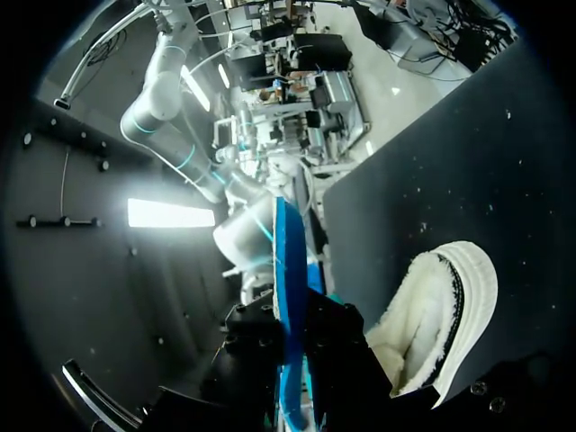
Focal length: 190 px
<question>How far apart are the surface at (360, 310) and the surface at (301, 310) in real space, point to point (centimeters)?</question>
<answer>40.8 centimeters</answer>
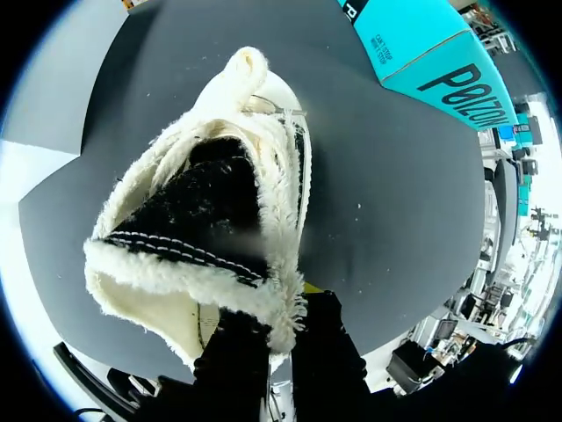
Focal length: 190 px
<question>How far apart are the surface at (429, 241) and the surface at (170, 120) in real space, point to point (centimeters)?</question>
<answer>35.6 centimeters</answer>
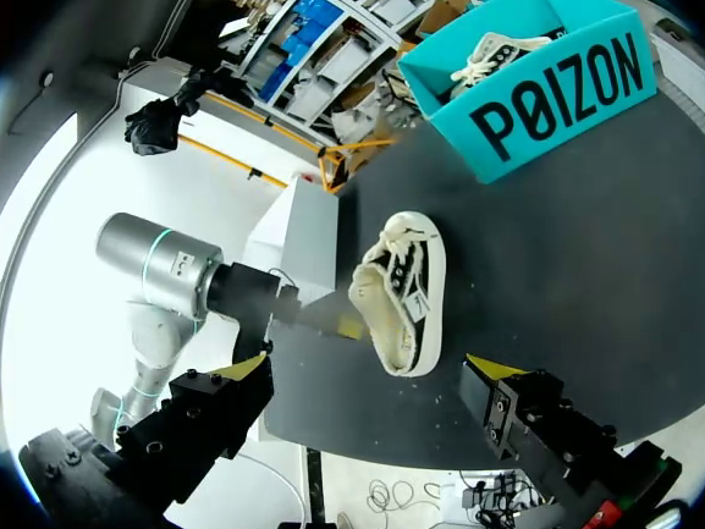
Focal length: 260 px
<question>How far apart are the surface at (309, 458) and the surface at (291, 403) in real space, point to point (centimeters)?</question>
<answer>124.7 centimeters</answer>
